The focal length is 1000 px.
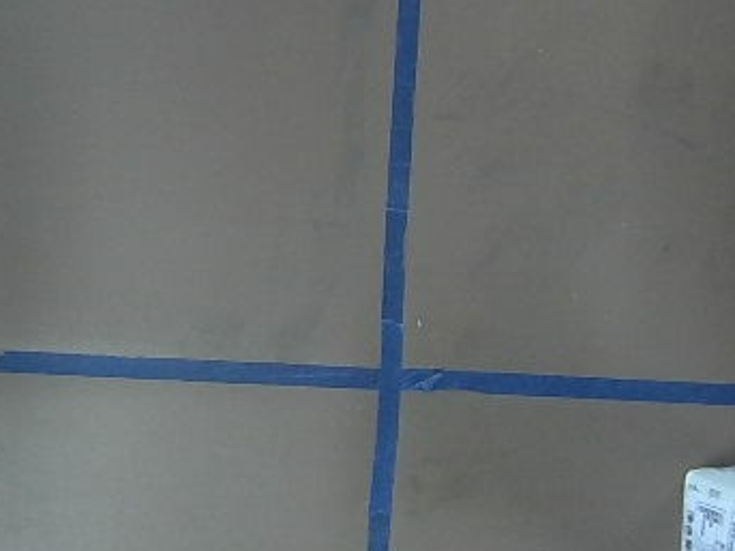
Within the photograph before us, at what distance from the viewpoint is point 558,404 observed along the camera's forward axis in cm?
45.9

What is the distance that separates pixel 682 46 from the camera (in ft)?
1.524

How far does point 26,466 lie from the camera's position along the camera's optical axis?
0.442m

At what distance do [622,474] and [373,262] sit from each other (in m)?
0.152

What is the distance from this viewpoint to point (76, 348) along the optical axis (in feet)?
1.457

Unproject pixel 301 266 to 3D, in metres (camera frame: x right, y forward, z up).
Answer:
(-0.030, 0.451, 0.004)

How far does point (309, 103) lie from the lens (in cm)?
45.2

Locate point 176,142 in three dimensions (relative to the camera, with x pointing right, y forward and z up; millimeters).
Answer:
(-85, 448, 59)

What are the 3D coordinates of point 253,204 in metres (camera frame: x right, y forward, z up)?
(-0.051, 0.450, 0.032)

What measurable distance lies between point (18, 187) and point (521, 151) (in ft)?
0.743

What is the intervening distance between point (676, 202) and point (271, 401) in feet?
0.676

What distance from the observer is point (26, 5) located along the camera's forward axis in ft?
1.457

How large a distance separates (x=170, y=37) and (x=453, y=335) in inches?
7.24

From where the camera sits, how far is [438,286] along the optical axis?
17.94 inches

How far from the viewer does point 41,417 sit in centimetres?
44.2

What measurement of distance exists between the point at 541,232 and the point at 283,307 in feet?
0.400

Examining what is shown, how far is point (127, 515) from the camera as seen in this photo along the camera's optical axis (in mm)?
445

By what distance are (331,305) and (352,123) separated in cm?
8.2
